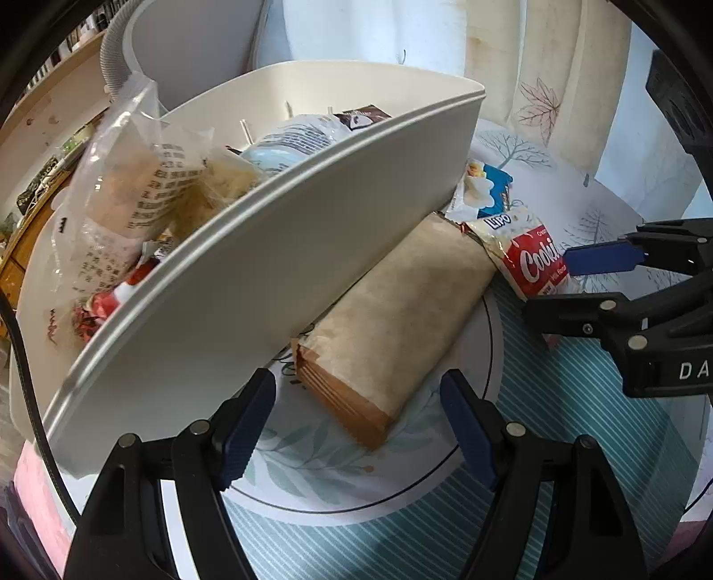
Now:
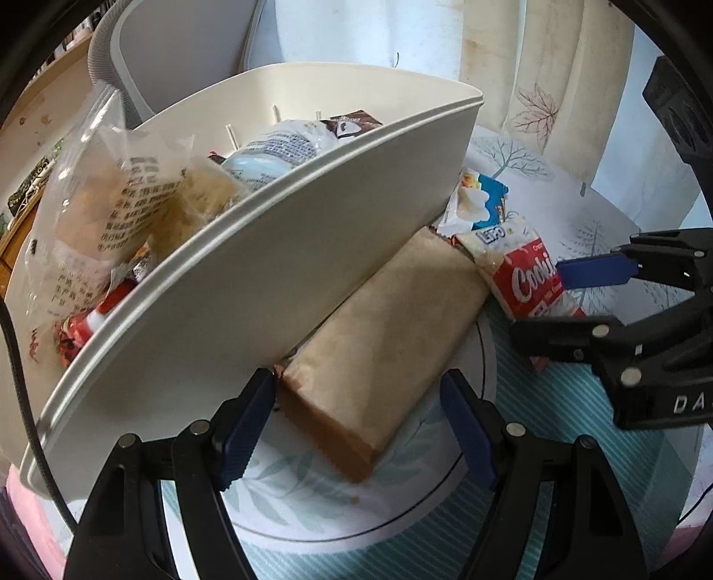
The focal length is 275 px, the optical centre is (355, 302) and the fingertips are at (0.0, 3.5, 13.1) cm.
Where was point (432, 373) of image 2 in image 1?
[442, 345]
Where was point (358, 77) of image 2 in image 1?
[366, 74]
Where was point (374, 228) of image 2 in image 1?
[386, 213]
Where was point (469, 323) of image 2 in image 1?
[477, 300]
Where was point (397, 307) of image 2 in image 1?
[409, 284]
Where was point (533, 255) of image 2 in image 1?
[538, 240]
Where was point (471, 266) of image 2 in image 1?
[479, 249]
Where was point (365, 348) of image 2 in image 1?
[379, 320]
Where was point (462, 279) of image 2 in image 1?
[470, 259]
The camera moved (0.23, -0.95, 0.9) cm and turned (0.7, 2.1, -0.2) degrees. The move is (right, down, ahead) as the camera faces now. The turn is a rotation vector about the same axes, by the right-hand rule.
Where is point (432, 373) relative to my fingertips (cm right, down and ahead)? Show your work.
Same point in image 1: (442, 345)
Lens distortion: small
With the camera's turn undone = (442, 345) rotated by (-0.7, -2.1, 0.2) degrees = (431, 348)
Shift in y = 348 - 373 = -25 px
Pixels from centre = 348 - 302 = 46 px
Depth = (focal length * move down - pixels from centre * move ahead) / shift = (275 * (-0.95) - 46 * 0.9) / (-25) = (-261.25 - 41.4) / (-25) = -302.65 / (-25) = 12.1 cm
Right of the camera ~ 3.6 cm
Down from the camera ~ 3.3 cm
From the fingertips = (right, down, depth) - fingertips = (3.6, 3.3, 12.1) - (0.0, 3.5, 13.1) = (3.6, -0.2, -1.0) cm
Between the fingers? maybe
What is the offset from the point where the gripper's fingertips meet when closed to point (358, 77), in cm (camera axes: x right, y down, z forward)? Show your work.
Same point in image 1: (366, 74)
Lens distortion: too large to triangulate
Depth ~ 16.0 cm
Right of the camera ~ 0.3 cm
Down from the camera ~ -17.4 cm
From the fingertips = (right, down, depth) - fingertips = (0.3, -17.4, 16.0) - (0.0, 3.5, 13.1) = (0.3, -20.9, 2.9) cm
Between the fingers? no
